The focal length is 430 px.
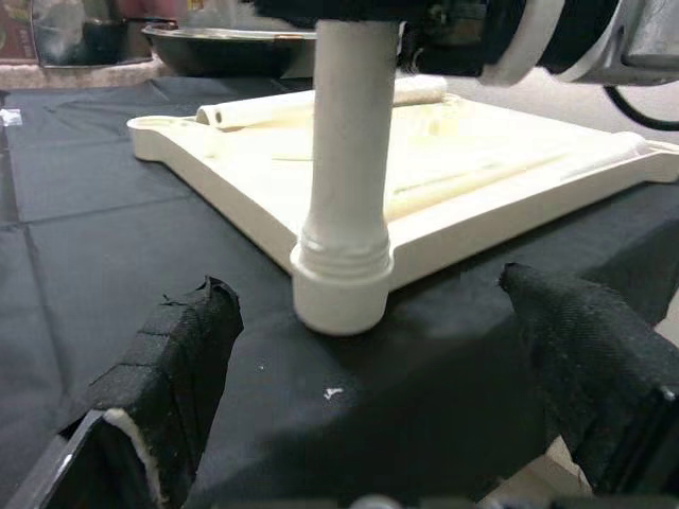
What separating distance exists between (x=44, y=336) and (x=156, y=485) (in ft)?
0.678

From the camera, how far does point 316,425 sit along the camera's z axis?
19.3 cm

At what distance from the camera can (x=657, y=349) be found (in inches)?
2.55

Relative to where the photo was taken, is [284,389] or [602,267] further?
[602,267]

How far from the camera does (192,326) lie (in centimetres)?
8.0

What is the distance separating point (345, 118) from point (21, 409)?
0.187 m

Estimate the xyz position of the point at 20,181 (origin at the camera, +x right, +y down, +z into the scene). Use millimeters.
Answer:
(-297, -67, 394)

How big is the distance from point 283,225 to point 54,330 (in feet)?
0.453

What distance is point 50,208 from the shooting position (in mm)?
353

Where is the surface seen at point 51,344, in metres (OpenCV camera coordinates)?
(-0.152, 0.047, 0.223)

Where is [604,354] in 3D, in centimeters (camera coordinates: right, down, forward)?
(4.2, 1.6, 6.9)

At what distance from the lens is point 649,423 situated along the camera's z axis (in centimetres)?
6.0

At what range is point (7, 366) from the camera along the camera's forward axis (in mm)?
208

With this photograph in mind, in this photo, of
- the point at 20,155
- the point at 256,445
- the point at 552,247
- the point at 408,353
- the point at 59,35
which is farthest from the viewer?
the point at 59,35

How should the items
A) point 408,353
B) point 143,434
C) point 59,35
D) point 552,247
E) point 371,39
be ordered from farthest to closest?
point 59,35
point 552,247
point 408,353
point 371,39
point 143,434

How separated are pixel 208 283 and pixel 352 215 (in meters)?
0.102

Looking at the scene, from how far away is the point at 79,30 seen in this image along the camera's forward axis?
0.988 m

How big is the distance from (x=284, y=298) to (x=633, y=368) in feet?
0.713

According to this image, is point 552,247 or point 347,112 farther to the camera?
point 552,247

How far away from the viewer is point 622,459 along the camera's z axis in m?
0.065

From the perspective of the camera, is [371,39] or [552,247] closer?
[371,39]

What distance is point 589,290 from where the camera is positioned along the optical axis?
3.16 inches
